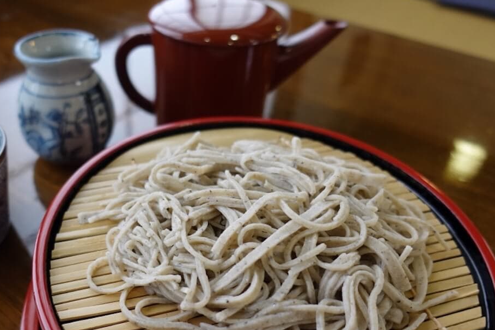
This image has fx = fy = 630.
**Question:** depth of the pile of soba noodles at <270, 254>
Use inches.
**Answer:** 12.6 inches

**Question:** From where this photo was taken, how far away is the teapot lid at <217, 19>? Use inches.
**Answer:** 16.4 inches

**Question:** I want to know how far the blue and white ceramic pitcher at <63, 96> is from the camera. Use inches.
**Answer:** 16.6 inches

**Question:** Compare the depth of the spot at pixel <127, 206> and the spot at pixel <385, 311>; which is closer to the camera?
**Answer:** The spot at pixel <385, 311>

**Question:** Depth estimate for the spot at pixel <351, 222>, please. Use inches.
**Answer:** 13.1 inches

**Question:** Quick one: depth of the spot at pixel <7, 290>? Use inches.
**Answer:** 15.0 inches

